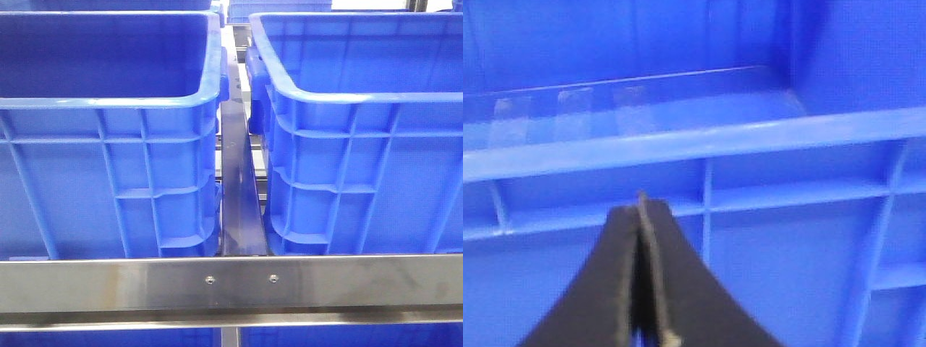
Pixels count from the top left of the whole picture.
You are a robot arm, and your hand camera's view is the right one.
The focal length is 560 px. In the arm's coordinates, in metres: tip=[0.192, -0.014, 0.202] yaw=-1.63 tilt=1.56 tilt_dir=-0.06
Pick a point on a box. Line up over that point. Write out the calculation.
Box: at (610, 145)
Going straight down, the gripper lands at: (648, 307)
Gap right in the image ≈ -0.010 m
Gap up in the image ≈ 0.064 m
Image right, in the arm's axes = (cos(yaw), sin(yaw)) = (cos(-1.63), sin(-1.63)) = (-0.059, -0.998)
Image up, in the arm's axes = (-sin(yaw), cos(yaw)) = (0.998, -0.059)
Move = gap right · image right + gap up · image up = -0.010 · (-0.059, -0.998) + 0.064 · (0.998, -0.059) = (0.064, 0.006) m
Goal = tip + move = (0.192, -0.014) + (0.064, 0.006) = (0.256, -0.008) m
Distance to move = √(0.064² + 0.006²) = 0.064 m
Lined up to begin with (within 0.02 m)? 0.064 ≥ 0.02, so no
